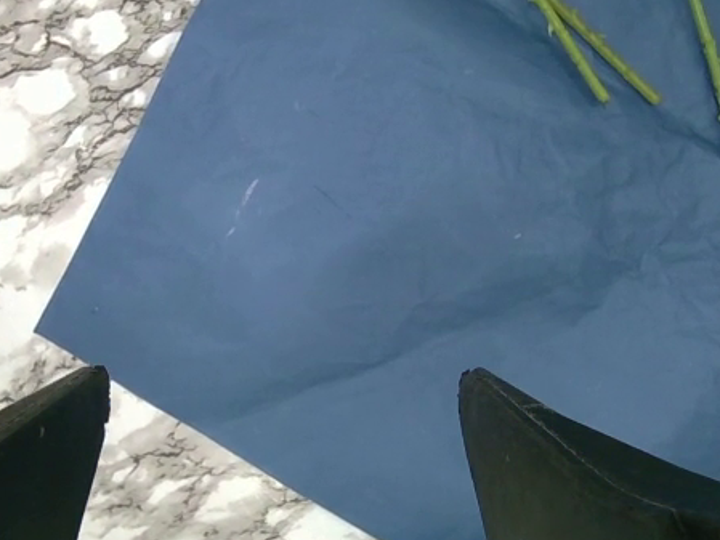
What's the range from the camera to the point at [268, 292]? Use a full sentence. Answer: Relative to the camera, the point at [268, 292] sits at a depth of 33.2 cm.
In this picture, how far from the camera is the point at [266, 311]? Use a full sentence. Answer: The depth at the point at [266, 311] is 33.3 cm.
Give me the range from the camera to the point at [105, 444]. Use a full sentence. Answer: Measured from the camera, the point at [105, 444] is 33.6 cm away.
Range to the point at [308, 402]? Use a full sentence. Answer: The z-distance from the camera to the point at [308, 402] is 33.8 cm.
